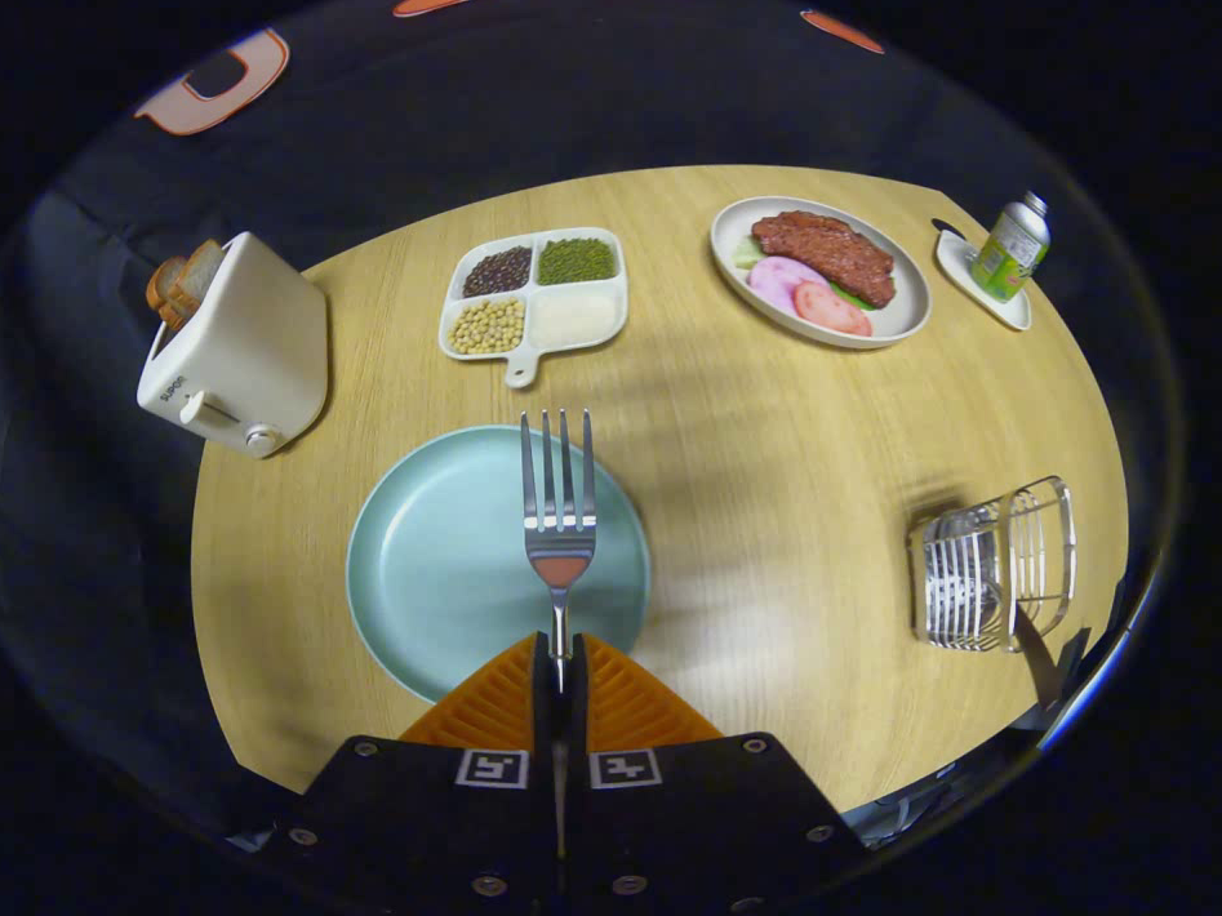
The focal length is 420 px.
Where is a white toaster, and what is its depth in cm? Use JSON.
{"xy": [232, 382], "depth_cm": 25.9}
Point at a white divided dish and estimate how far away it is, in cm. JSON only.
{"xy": [587, 301], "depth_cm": 32.9}
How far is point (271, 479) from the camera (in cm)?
36.5
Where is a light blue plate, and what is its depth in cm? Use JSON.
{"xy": [444, 588], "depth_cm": 27.9}
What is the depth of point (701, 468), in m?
0.27
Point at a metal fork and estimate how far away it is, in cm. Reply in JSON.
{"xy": [559, 539], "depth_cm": 15.7}
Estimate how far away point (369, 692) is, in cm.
27.4
